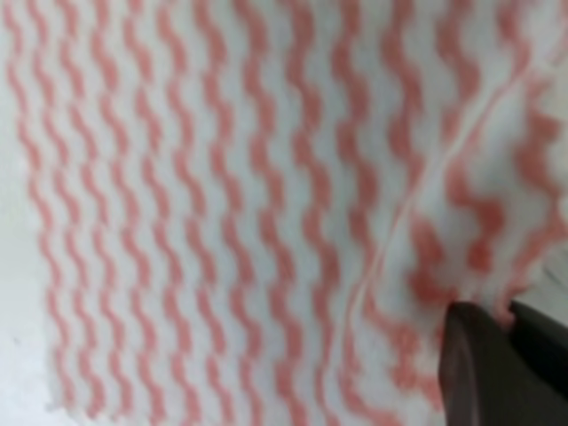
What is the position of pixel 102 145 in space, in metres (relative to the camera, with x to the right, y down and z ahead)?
(-0.057, -0.028, 0.180)

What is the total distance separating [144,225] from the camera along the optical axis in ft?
0.57

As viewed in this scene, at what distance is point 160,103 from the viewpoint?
0.17 m

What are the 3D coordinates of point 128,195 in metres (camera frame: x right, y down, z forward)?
(-0.048, -0.011, 0.178)

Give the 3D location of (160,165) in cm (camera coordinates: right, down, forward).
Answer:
(-3.5, -2.0, 16.9)

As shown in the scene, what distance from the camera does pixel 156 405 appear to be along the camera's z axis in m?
0.19

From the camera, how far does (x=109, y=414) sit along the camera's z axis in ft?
0.67

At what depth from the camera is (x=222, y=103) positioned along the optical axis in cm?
15.6

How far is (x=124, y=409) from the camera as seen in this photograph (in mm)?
199

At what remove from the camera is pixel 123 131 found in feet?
0.57

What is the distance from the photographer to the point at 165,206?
0.17 meters

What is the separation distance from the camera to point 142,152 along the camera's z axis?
0.17 m
